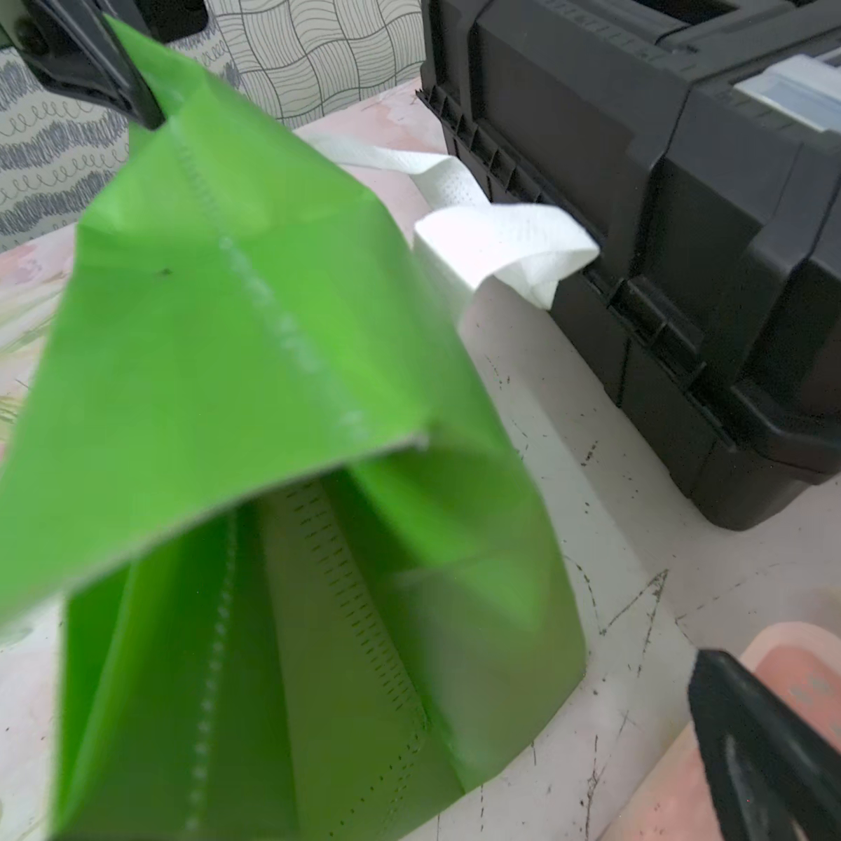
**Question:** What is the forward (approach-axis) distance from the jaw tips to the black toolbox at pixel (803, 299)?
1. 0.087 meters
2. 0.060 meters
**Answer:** 1

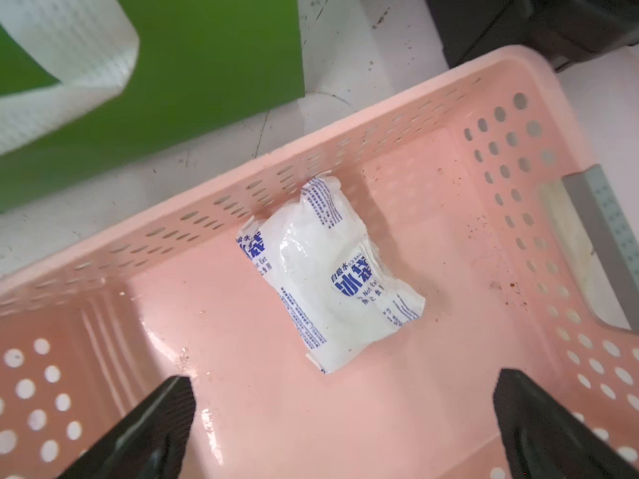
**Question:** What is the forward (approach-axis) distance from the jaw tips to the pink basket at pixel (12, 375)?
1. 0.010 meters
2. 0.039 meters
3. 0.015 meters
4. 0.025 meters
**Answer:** 2

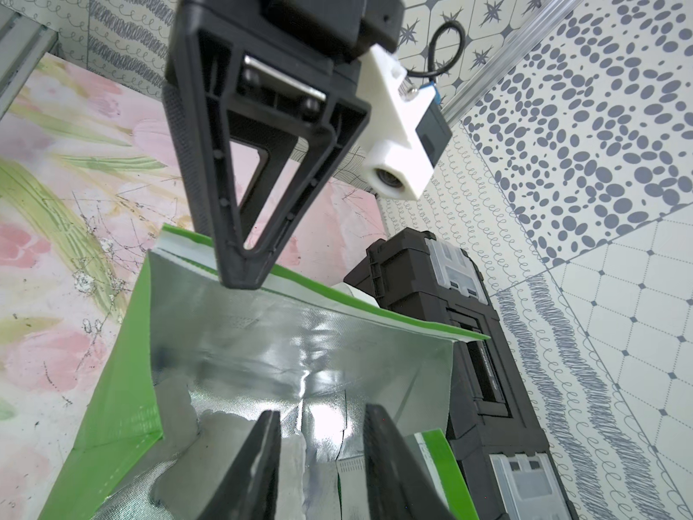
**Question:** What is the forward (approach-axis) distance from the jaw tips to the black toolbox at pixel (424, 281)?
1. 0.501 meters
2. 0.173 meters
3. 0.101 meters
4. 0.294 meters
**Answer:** 4

